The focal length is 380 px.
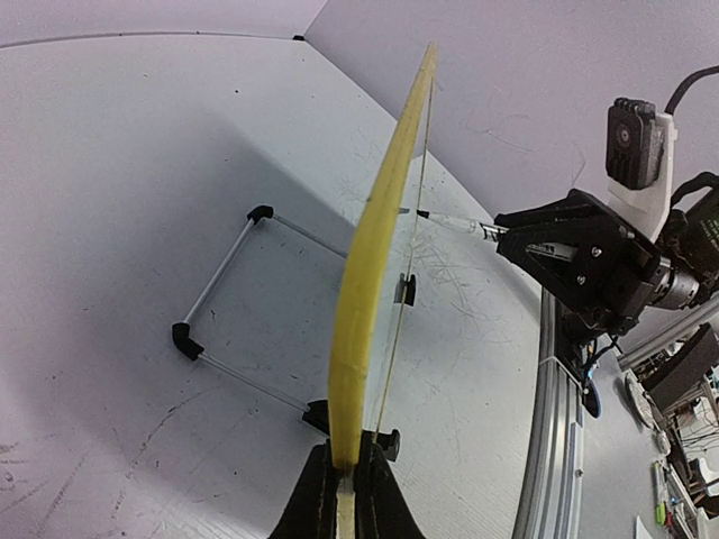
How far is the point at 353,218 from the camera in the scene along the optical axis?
42.5cm

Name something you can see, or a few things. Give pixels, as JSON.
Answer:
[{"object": "marker", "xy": [449, 220]}]

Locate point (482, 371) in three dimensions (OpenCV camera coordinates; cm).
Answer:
(14.9, 12.2, 40.0)

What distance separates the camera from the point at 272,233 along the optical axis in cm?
33.4

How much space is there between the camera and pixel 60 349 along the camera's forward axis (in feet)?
0.565

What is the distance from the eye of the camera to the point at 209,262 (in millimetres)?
275

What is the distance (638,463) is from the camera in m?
0.534

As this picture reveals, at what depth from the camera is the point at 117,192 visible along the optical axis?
0.839ft

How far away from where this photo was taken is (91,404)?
16.8cm

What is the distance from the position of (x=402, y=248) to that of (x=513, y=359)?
20.7cm

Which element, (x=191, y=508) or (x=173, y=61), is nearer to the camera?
(x=191, y=508)

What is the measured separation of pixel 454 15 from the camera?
2.055ft

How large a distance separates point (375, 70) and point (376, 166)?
0.335 meters

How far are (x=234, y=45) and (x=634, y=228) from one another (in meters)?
0.591

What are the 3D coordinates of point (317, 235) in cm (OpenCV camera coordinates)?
(-3.1, -2.6, 36.7)

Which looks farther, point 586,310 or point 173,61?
point 173,61

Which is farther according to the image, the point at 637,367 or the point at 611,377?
the point at 637,367

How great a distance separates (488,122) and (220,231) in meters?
0.597
